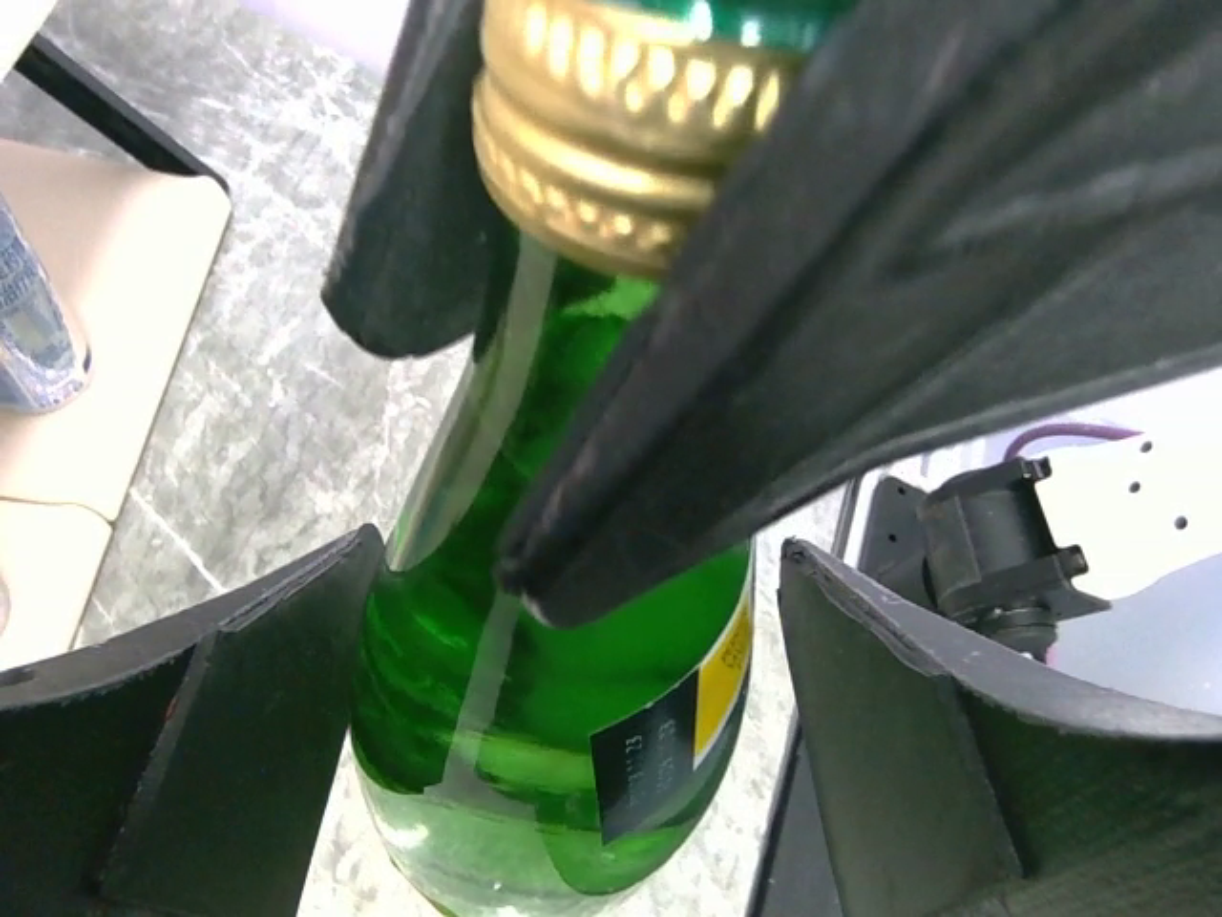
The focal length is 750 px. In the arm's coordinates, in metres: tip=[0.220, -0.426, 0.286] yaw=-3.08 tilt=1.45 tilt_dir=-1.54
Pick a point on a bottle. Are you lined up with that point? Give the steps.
Bottle: at (541, 763)
Spot straight below the gripper: (458, 777)
Offset right in the image ≈ -0.012 m, ignoring height (the point only appears right of the landing spot because of the viewpoint)
Offset up in the image ≈ -0.047 m
Image right, in the arm's axes = (cos(yaw), sin(yaw)) = (cos(-3.08), sin(-3.08)) = (-0.998, -0.062)
Image up, in the arm's axes = (-sin(yaw), cos(yaw)) = (0.062, -0.998)
Move = offset right × image right + offset up × image up = -0.012 × (-0.998, -0.062) + (-0.047) × (0.062, -0.998) = (0.009, 0.048) m
Goal = tip + move = (0.220, -0.426) + (0.009, 0.048) = (0.229, -0.378) m
Distance to move = √(0.009² + 0.048²) = 0.049 m
Lined up (within 0.02 m)? 0.049 ≥ 0.02, so no
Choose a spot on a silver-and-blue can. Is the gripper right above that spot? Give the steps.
Silver-and-blue can: at (44, 348)
Spot straight below the gripper: (458, 777)
Offset right in the image ≈ -0.221 m
Offset up in the image ≈ 0.164 m
Image right, in the arm's axes = (cos(yaw), sin(yaw)) = (cos(-3.08), sin(-3.08)) = (-0.998, -0.062)
Image up, in the arm's axes = (-sin(yaw), cos(yaw)) = (0.062, -0.998)
Move = offset right × image right + offset up × image up = -0.221 × (-0.998, -0.062) + 0.164 × (0.062, -0.998) = (0.231, -0.150) m
Goal = tip + move = (0.220, -0.426) + (0.231, -0.150) = (0.451, -0.576) m
Distance to move = √(0.231² + (-0.150)²) = 0.275 m
Lined up (within 0.02 m)? 0.275 ≥ 0.02, so no
